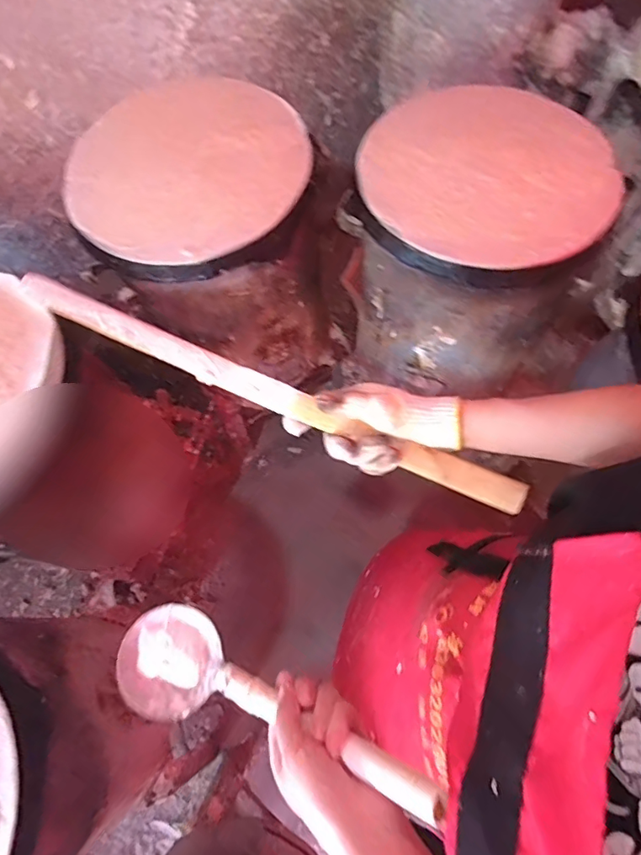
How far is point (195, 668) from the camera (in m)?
0.366
